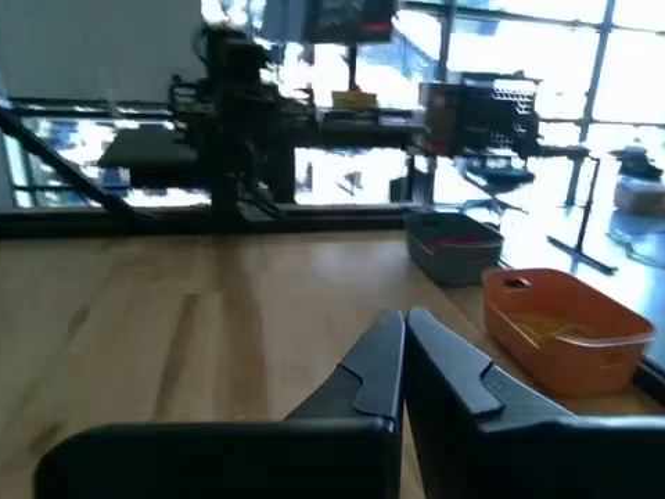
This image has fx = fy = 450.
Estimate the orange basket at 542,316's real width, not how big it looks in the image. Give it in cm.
about 15.2 centimeters
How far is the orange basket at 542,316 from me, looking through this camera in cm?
about 49.2 centimeters
